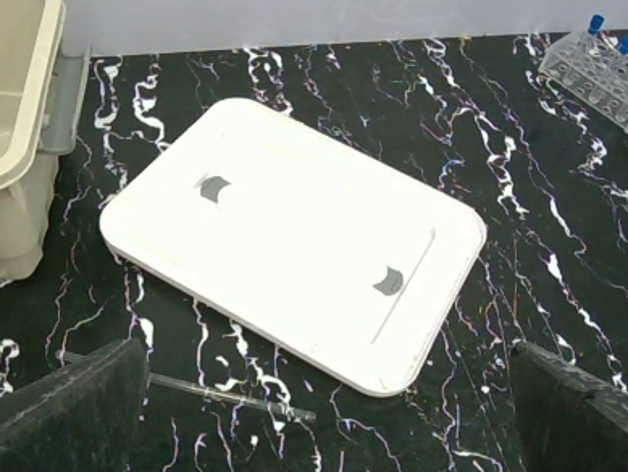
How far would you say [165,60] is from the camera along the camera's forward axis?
69.3cm

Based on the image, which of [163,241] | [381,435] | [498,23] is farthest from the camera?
[498,23]

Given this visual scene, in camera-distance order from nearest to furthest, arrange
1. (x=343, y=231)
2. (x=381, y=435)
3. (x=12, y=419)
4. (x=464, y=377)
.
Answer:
(x=12, y=419) → (x=381, y=435) → (x=464, y=377) → (x=343, y=231)

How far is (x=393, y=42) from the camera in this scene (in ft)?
2.509

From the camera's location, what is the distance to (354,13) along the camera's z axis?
726mm

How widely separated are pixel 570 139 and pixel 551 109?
5.1 cm

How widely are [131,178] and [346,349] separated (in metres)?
0.257

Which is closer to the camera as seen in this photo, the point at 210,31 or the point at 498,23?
the point at 210,31

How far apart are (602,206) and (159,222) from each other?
44.1cm

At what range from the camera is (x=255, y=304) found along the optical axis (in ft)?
1.660

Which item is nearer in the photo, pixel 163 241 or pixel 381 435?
pixel 381 435

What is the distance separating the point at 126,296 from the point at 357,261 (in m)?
0.196

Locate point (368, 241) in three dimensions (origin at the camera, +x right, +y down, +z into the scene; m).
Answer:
(0.050, 0.006, 0.568)

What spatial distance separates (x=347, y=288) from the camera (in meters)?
0.534

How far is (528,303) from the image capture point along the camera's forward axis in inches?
21.80

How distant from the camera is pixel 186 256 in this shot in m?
0.530

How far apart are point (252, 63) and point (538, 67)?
34.8 centimetres

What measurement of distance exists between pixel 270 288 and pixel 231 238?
6.1 cm

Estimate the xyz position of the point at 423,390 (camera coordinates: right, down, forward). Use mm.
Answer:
(87, 122, 490)

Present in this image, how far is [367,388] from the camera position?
469 mm

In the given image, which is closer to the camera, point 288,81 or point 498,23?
point 288,81

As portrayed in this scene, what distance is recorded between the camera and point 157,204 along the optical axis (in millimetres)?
555

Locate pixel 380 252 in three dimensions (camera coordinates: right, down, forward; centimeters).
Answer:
(5.9, 1.6, 56.2)
